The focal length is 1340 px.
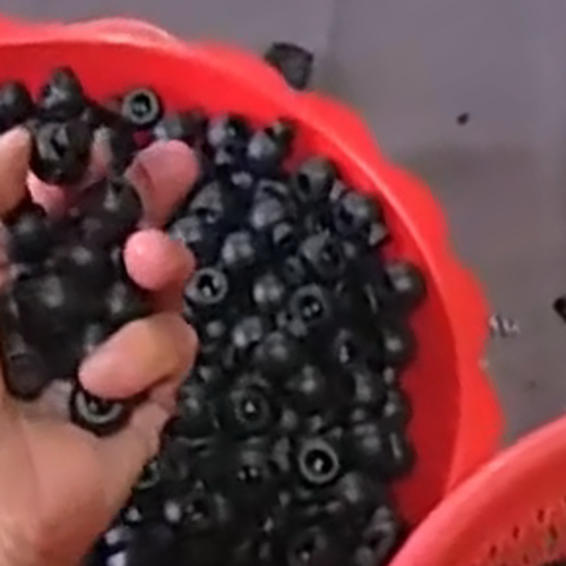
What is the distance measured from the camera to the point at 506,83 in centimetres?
55.0

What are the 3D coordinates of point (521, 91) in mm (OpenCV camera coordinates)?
(94, -75, 549)

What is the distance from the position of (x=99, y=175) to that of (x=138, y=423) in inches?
2.53

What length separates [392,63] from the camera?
55.1cm

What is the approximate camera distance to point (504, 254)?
0.51 m

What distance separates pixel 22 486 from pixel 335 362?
13.7 cm

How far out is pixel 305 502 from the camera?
38.6 centimetres

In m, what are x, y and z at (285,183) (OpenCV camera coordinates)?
(0.001, -0.032, 0.441)

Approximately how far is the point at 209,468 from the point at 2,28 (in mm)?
163

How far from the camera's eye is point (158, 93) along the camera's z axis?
44.9 centimetres

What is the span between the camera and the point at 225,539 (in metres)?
0.37

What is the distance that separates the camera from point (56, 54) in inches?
17.56

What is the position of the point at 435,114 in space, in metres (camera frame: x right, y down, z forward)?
(0.059, -0.065, 0.538)

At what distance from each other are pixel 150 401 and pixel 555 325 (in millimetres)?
200

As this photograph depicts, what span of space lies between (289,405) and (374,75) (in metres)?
0.19

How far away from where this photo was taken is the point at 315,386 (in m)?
0.41

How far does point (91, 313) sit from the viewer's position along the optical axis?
1.096 feet
